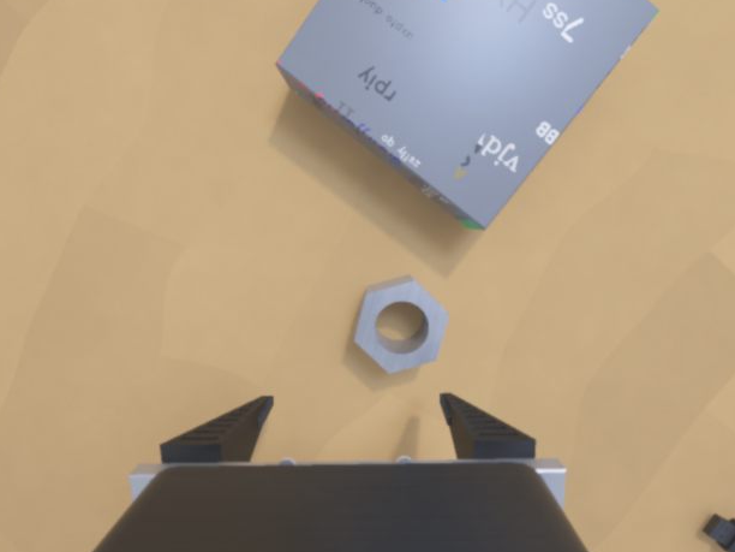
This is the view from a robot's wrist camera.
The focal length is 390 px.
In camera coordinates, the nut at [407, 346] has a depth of 18.6 cm.
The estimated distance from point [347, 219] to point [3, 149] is 16.4 cm.
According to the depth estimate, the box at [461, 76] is 15.1 cm from the camera.
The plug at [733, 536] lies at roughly 20.8 cm from the camera.
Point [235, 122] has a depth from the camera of 18.2 cm.
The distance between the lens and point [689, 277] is 19.3 cm.
